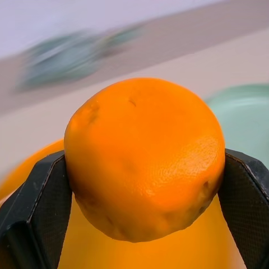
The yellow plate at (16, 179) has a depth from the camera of 20 centimeters.
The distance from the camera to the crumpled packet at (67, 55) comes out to 39 centimeters.
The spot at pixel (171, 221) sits 7 centimeters from the camera.
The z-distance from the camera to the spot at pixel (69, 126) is 8 centimeters.
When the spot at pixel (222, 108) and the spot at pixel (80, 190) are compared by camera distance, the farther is the spot at pixel (222, 108).
